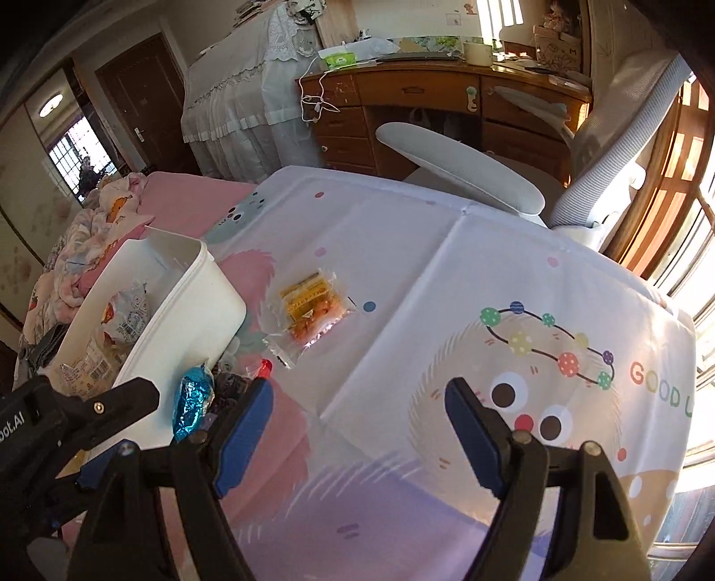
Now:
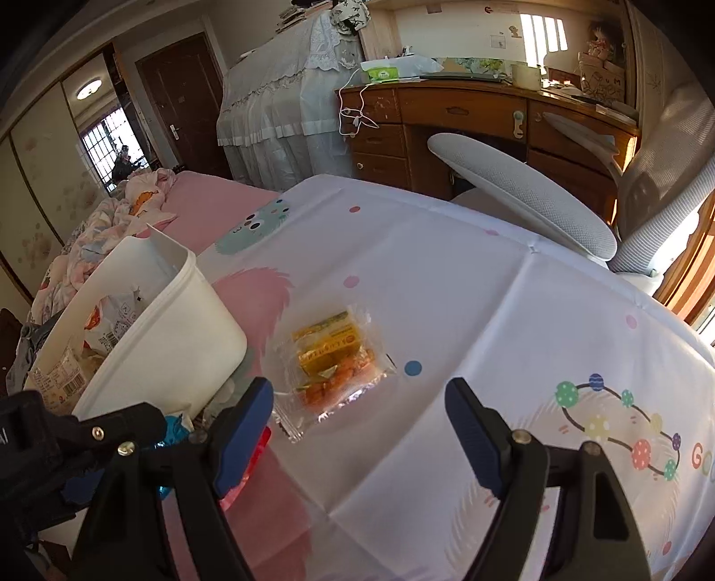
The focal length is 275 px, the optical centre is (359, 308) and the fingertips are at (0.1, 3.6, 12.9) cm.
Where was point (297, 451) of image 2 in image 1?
[292, 375]
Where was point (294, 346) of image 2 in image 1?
[282, 301]
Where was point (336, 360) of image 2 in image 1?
[313, 305]
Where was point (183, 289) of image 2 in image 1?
[198, 271]
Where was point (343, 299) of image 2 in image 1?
[315, 264]
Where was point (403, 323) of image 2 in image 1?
[360, 276]
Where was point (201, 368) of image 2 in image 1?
[214, 331]
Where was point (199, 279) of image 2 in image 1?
[210, 262]
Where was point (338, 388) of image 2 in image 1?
[317, 323]
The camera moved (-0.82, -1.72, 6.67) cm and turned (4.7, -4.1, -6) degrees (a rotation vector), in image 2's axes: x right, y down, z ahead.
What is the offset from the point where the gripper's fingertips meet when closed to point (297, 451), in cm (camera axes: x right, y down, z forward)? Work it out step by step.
Match in image 1: (292, 375)
Lens distortion: too large to triangulate
Depth by eye ≈ 14.2 cm
Right of the camera ≈ -3.6 cm
Down from the camera ≈ 8.3 cm
Offset = (right, down, depth) - fingertips = (-3.6, 8.3, 14.2) - (0.1, 3.6, 12.9) = (-3.7, 4.7, 1.3) cm
If I closed now, would that point be between the fingertips? no
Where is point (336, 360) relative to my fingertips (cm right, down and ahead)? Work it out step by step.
Match in image 1: (313, 305)
Lens distortion: small
Corrected for the turn = (313, 305) rotated by (-4.7, 4.1, 6) degrees = (332, 324)
Shift in y = 324 - 360 = -36 px
Pixels from centre = 324 - 308 = 16 px
Depth = (focal length × move down - pixels from centre × move ahead) / shift = (275 × (-1.72) - 16 × 6.67) / (-36) = (-473 - 106.72) / (-36) = -579.72 / (-36) = 16.1 cm
Right of the camera = (x - centre x) × depth / focal length = (336 - 359) × 16.1 / 275 = -1.3 cm
Down from the camera = (y - centre y) × depth / focal length = (360 - 308) × 16.1 / 275 = 3.0 cm
Offset = (right, down, depth) - fingertips = (-1.3, 3.0, 16.1) - (0.1, 3.6, 12.9) = (-1.4, -0.6, 3.2) cm
If I closed now, would that point be between the fingertips? no
